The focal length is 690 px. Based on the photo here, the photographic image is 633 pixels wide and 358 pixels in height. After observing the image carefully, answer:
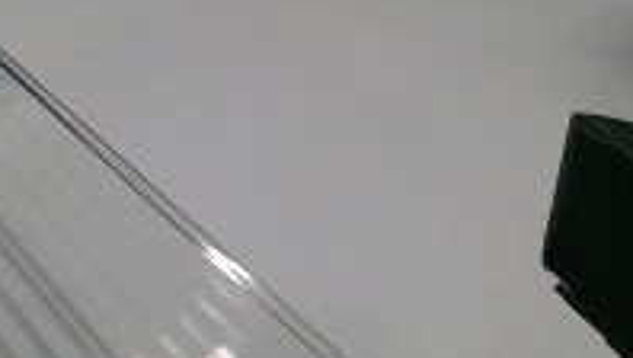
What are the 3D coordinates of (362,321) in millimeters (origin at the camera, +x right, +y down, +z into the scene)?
(14, 48, 246)

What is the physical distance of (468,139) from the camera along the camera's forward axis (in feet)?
1.15

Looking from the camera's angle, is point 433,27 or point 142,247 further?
point 433,27

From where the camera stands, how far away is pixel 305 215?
279 millimetres

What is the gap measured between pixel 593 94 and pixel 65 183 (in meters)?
0.30

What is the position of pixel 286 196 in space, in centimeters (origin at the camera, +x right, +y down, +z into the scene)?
(-1.3, 0.7, 28.5)

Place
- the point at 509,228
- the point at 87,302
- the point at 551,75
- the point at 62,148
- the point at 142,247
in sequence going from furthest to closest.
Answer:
1. the point at 551,75
2. the point at 509,228
3. the point at 62,148
4. the point at 142,247
5. the point at 87,302

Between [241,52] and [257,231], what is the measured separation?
0.434 ft

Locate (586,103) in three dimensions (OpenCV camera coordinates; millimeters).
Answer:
(142, -41, 404)

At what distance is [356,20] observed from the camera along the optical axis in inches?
16.61

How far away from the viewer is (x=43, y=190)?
254mm

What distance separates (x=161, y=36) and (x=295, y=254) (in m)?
0.16

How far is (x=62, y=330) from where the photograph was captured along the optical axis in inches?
8.23

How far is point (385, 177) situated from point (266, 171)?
52 millimetres

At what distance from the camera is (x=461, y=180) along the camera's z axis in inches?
12.72

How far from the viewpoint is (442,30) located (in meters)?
0.44

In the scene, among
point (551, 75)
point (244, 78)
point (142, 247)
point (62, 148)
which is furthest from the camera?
point (551, 75)

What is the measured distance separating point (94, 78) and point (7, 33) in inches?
2.26

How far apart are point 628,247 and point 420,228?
20.0 cm

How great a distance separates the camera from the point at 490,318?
0.26 meters

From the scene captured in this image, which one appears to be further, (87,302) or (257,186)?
(257,186)

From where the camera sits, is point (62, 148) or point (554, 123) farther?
point (554, 123)

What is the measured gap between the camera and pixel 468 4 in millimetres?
476
